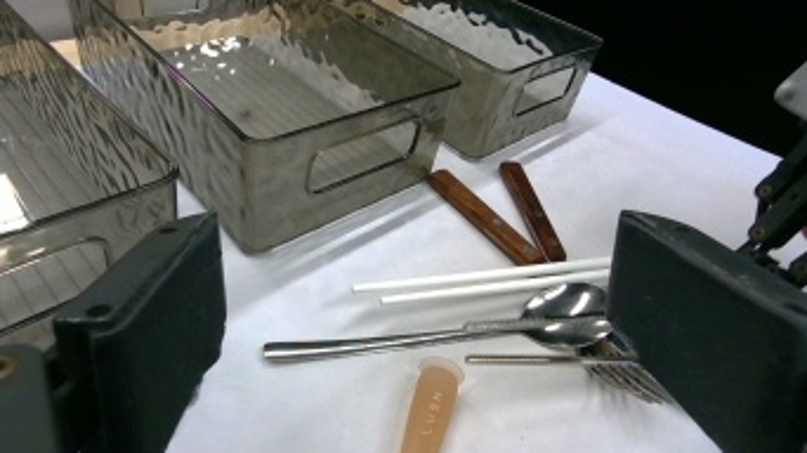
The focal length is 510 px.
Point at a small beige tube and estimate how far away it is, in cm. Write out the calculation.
Pixel: (442, 376)
Endpoints: (409, 419), (445, 428)
Size in pixels = √((445 - 409)² + (428 - 419)²) = 37 px
Physical size ≈ 1.6 cm
Depth = focal length · physical size / size in pixels = 510 · 1.6 / 37 = 22.1 cm
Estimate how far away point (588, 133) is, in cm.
46.7
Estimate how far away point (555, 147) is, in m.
0.435
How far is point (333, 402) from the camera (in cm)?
22.4
